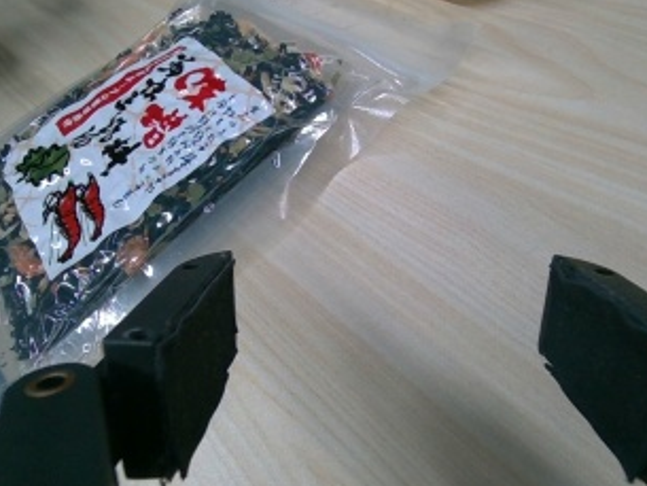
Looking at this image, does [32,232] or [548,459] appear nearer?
[548,459]

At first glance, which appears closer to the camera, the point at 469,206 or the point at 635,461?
the point at 635,461

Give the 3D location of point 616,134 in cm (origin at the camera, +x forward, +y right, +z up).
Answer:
(16.4, 10.8, 4.0)

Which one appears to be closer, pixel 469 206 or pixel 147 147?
pixel 469 206

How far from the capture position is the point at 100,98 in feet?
0.810

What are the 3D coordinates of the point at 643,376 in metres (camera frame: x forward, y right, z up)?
(0.065, 0.047, -0.020)

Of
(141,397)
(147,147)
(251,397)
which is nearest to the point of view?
(141,397)

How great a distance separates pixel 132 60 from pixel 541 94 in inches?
8.49

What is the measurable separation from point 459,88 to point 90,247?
171 millimetres

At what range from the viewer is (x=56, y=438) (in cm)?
5.3

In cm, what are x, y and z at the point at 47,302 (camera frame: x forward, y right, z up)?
(18.9, -11.1, -2.4)

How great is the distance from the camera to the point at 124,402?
66mm

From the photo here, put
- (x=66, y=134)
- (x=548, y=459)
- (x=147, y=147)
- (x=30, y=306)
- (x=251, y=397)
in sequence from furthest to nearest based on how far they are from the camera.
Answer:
(x=66, y=134) > (x=147, y=147) > (x=30, y=306) > (x=251, y=397) > (x=548, y=459)

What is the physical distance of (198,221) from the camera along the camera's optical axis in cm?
20.4

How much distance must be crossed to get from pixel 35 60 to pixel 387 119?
0.276 m

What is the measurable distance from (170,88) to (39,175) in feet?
0.250

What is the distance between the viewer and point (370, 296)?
0.527 feet

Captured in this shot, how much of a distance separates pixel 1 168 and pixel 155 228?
118 mm

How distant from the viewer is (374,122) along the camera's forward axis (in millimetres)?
202

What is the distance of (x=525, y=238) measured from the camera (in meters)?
0.154

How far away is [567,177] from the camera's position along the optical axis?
0.529ft

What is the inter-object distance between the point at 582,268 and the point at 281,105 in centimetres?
15.5

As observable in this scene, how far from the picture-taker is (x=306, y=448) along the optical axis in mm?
141
